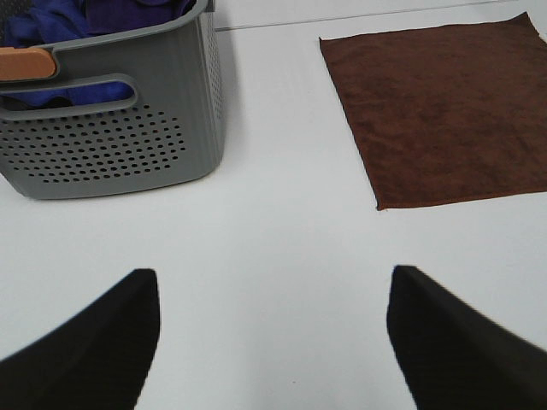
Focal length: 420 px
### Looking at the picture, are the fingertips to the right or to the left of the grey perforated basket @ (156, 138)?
right

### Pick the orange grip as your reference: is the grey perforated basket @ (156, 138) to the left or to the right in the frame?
right

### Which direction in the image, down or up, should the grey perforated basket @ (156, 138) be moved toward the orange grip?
up

